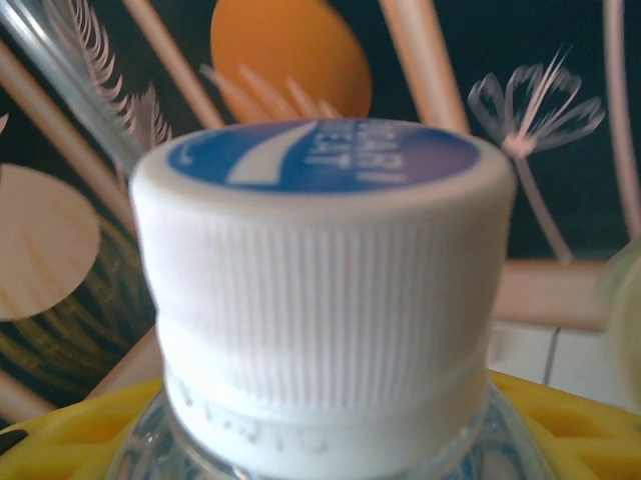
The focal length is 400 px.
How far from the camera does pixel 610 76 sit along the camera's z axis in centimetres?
32.6

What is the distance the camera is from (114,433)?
7.0 centimetres

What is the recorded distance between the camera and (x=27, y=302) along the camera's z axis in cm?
65.8

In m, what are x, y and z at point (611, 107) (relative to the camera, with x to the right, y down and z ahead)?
(0.253, -0.119, 0.340)

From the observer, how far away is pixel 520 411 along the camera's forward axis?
0.067m

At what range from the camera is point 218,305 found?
0.055 metres

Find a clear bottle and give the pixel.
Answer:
(321, 451)

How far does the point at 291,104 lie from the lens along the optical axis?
1.675ft

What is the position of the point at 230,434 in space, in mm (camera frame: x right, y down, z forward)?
(-14, 29, 61)

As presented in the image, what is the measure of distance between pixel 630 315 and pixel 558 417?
17.8 centimetres

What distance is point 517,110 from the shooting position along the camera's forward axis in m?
0.380

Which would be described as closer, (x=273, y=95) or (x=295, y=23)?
(x=295, y=23)

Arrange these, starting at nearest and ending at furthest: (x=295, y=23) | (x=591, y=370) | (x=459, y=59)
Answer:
(x=459, y=59)
(x=295, y=23)
(x=591, y=370)

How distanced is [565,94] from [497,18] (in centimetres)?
9.1

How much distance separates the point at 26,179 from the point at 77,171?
0.080m

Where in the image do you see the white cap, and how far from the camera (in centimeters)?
[321,281], 5.1 centimeters

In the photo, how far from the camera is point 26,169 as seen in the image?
66.0 centimetres

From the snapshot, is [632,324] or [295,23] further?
[295,23]

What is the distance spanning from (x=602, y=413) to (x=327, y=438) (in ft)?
0.157
